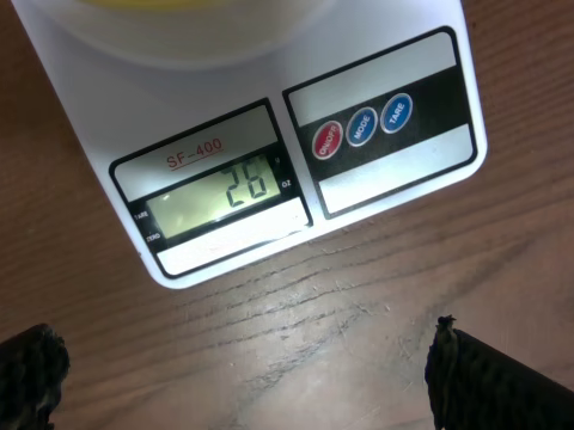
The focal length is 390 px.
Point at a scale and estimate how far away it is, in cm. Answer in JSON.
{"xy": [266, 141], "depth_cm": 15.1}
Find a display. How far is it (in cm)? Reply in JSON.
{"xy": [200, 203], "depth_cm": 15.8}
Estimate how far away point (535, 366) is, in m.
0.20
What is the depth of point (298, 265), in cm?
18.5
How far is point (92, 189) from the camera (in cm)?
17.4
